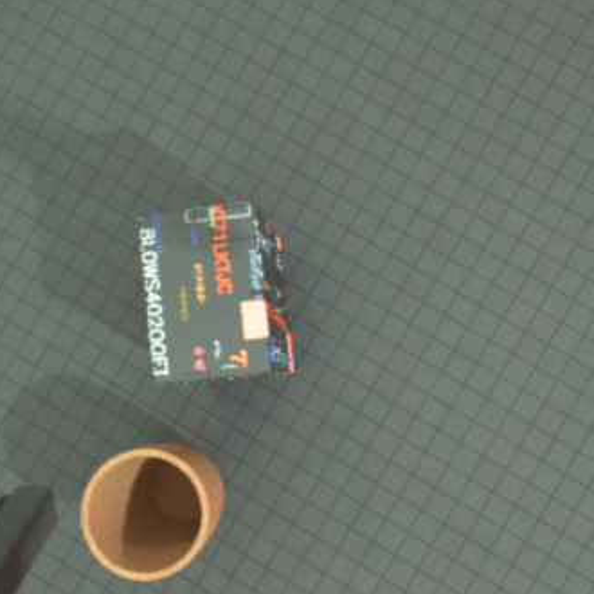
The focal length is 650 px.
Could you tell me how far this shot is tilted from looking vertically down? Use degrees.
9

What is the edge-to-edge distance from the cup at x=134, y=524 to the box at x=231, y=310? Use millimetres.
26

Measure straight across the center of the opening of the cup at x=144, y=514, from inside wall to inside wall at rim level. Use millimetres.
46

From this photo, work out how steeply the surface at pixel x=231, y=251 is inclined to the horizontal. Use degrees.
0

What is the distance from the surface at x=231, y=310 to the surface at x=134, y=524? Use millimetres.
118

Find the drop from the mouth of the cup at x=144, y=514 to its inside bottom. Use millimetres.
58

